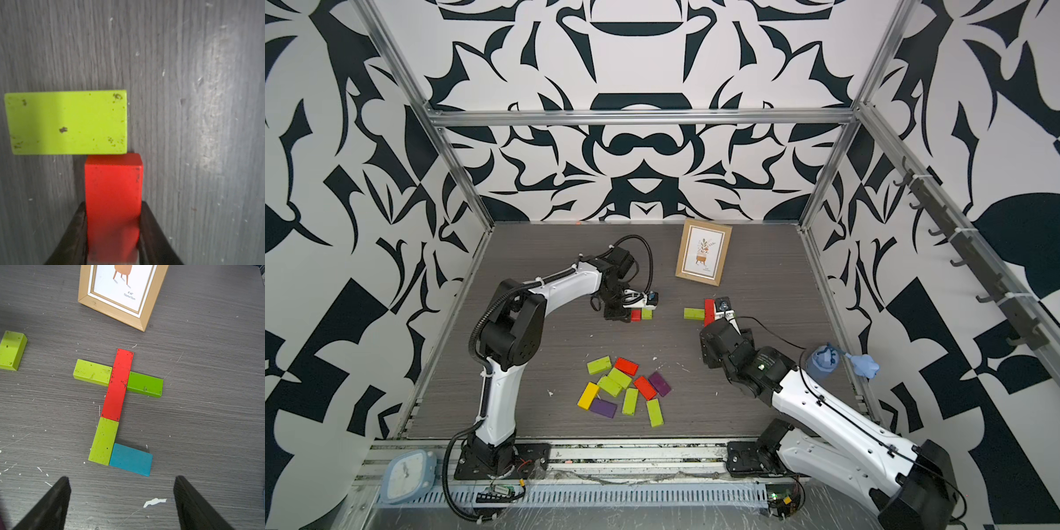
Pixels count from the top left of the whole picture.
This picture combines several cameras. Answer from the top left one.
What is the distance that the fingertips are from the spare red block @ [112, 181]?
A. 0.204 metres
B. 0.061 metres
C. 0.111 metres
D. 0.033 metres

D.

